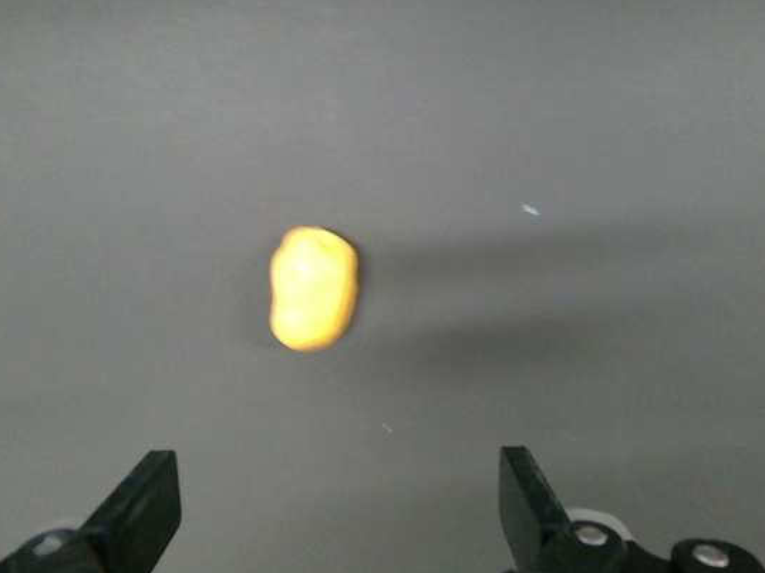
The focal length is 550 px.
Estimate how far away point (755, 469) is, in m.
0.484
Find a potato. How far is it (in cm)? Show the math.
Position in the image: (314, 287)
Opposite edges: (314, 226), (314, 350)
Apparent span = 350 − 226 = 124 px
Real span ≈ 9.3 cm
Depth = focal length × real span / apparent span = 550 × 9.3 / 124 = 41.2 cm
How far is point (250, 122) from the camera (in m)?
0.419
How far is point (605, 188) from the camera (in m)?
0.429
